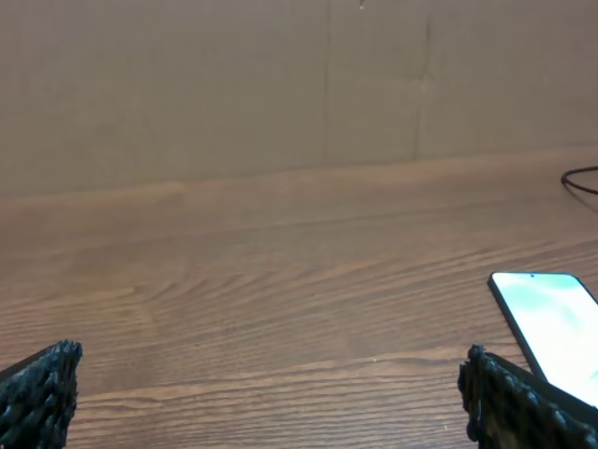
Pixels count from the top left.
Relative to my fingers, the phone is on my right.
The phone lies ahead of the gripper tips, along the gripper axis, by six inches.
